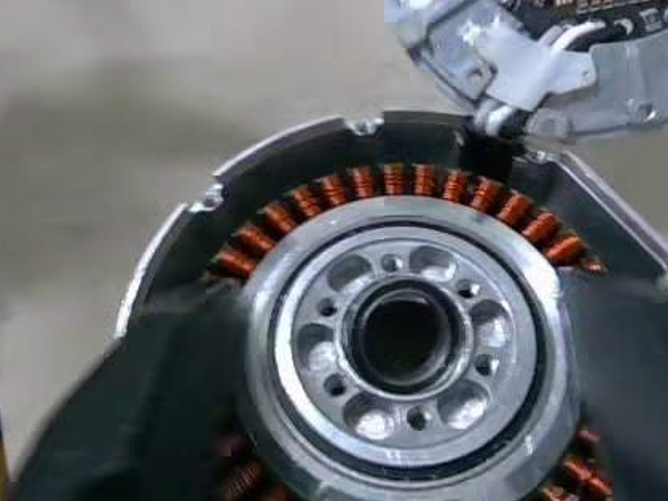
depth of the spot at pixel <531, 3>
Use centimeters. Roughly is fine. 12 centimeters
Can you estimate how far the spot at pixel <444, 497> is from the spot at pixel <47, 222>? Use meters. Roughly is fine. 0.12 meters
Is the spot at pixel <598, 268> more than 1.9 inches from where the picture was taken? yes
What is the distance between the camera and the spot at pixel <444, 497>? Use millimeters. 89 millimeters
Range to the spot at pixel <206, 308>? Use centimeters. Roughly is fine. 9 centimeters
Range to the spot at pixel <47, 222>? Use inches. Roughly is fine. 6 inches
